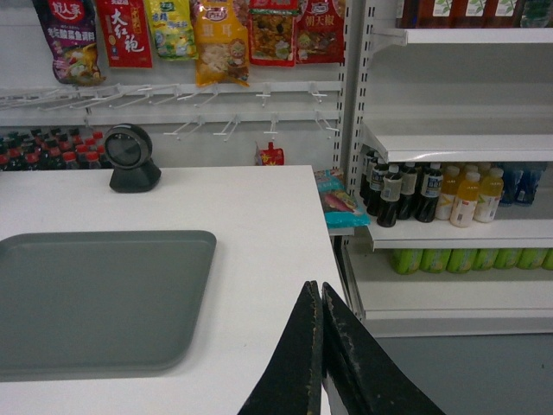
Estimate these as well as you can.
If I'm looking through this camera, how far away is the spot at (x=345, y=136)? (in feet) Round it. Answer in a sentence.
The spot at (x=345, y=136) is at a depth of 4 feet.
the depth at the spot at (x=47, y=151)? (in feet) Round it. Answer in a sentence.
Seen from the camera, the spot at (x=47, y=151) lies at a depth of 4 feet.
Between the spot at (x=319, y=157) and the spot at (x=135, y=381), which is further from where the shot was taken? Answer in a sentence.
Depth comparison of the spot at (x=135, y=381) and the spot at (x=319, y=157): the farther is the spot at (x=319, y=157).
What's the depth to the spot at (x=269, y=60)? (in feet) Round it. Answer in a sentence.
The distance between the lens and the spot at (x=269, y=60) is 4 feet.
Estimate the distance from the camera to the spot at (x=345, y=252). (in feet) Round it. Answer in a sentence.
The camera is separated from the spot at (x=345, y=252) by 5 feet.
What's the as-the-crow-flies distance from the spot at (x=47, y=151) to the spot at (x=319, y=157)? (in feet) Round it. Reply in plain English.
Straight-line distance, the spot at (x=47, y=151) to the spot at (x=319, y=157): 3 feet.
